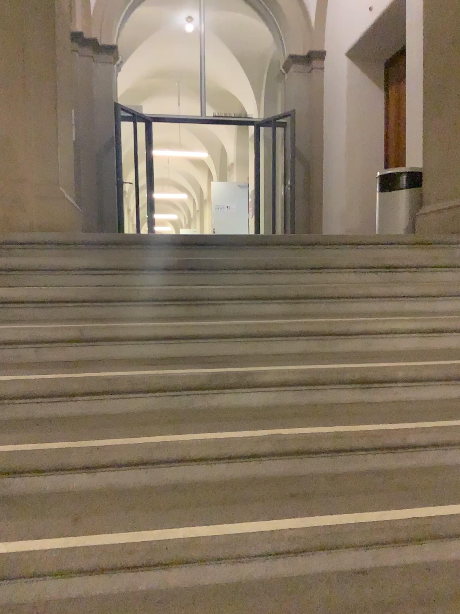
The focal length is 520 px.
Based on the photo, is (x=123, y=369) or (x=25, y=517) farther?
(x=123, y=369)

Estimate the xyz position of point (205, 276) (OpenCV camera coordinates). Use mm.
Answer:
(-135, -167, 2861)

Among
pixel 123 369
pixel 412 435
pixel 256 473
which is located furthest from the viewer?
pixel 123 369

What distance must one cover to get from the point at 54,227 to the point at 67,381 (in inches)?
59.7

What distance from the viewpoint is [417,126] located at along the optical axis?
4.28m

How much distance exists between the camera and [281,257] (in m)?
3.01

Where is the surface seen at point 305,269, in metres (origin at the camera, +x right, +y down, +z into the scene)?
(0.44, -0.22, 3.02)

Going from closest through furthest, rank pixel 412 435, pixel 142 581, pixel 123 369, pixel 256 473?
pixel 142 581
pixel 256 473
pixel 412 435
pixel 123 369

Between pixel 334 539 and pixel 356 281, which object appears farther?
pixel 356 281

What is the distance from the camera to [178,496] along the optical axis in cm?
160

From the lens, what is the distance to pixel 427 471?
1753 millimetres

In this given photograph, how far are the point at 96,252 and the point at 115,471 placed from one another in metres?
1.55

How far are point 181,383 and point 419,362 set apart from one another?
3.32ft

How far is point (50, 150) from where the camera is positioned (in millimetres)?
3277

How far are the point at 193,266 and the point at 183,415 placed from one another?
1.19 metres

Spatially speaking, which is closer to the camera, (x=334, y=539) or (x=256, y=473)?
(x=334, y=539)

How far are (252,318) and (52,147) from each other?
1.82 m

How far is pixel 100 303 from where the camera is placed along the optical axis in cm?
255

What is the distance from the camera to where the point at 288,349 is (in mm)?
2296

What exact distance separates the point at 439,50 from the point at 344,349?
10.2ft

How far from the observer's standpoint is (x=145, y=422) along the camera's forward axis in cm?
183

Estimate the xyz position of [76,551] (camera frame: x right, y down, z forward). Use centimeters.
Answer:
(-40, 63, 135)

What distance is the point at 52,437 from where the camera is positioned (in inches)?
67.3
